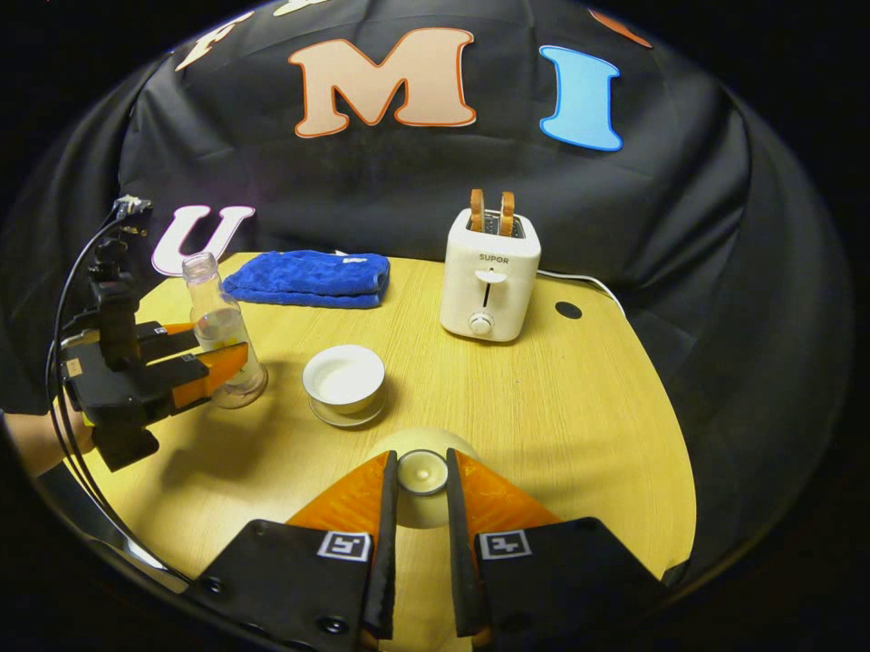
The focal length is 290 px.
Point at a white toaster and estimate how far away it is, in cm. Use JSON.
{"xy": [491, 259], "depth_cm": 34.9}
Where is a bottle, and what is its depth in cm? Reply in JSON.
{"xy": [217, 318], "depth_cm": 25.9}
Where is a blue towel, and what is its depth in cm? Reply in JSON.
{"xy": [294, 277], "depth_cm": 53.0}
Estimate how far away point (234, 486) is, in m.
0.23
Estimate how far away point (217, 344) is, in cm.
26.4
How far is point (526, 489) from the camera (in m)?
0.25
